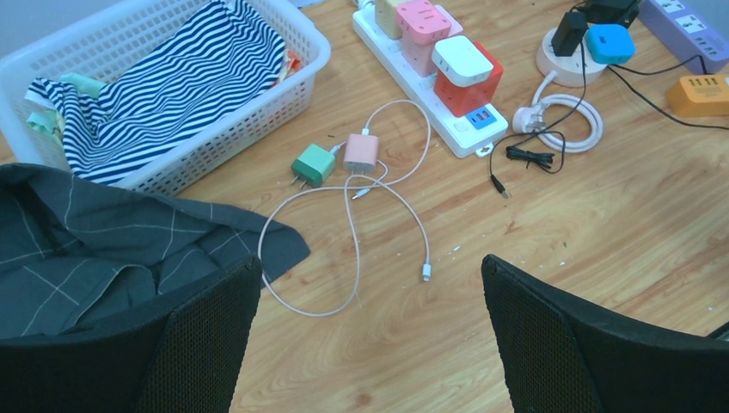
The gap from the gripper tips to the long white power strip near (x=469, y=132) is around 380 mm.
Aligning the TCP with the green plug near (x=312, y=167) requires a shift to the left.
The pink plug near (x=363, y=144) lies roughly 348 mm from the fingertips.
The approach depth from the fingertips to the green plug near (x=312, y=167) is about 259 mm.
